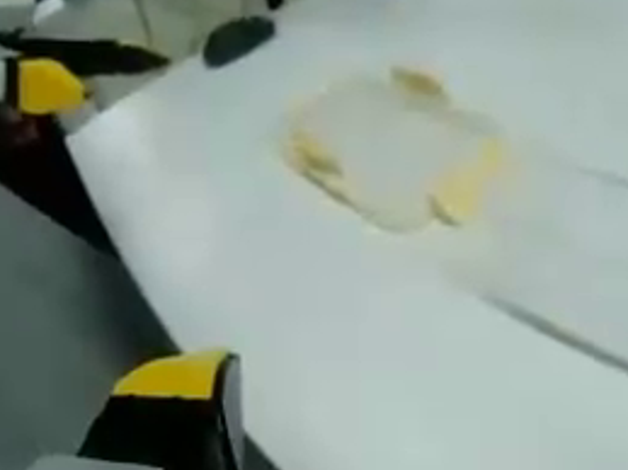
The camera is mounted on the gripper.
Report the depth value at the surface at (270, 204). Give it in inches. I'd say 14.1 in.
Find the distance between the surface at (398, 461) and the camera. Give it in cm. 20.3 cm, roughly.
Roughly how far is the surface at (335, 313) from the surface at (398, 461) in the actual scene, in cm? Around 9.0 cm, point to point.
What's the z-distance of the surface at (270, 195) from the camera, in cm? It's about 36.7 cm away.
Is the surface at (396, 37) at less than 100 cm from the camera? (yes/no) Yes
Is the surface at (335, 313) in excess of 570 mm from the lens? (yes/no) No
